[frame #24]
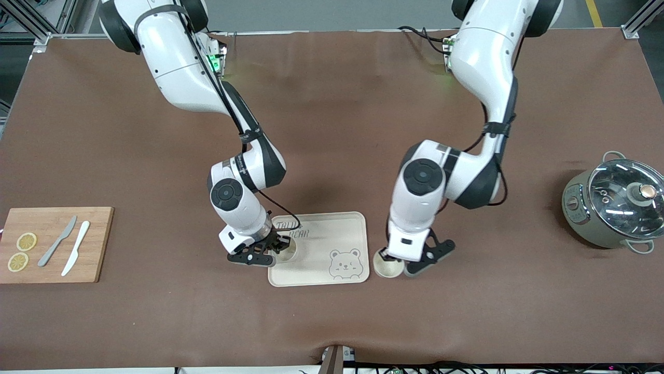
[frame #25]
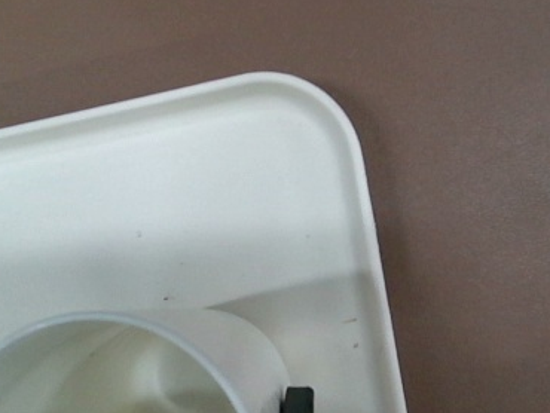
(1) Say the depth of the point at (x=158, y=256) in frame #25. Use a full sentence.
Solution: Seen from the camera, the point at (x=158, y=256) in frame #25 lies at a depth of 205 millimetres.
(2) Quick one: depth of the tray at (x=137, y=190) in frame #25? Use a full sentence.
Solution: The camera is separated from the tray at (x=137, y=190) in frame #25 by 208 millimetres.
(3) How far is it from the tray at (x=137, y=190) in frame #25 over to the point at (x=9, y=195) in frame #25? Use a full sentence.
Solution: A straight line from the tray at (x=137, y=190) in frame #25 to the point at (x=9, y=195) in frame #25 would be 51 millimetres long.
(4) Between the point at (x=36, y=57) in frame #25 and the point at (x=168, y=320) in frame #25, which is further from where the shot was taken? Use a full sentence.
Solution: In terms of distance to the camera, between the point at (x=168, y=320) in frame #25 and the point at (x=36, y=57) in frame #25 the larger belongs to the point at (x=36, y=57) in frame #25.
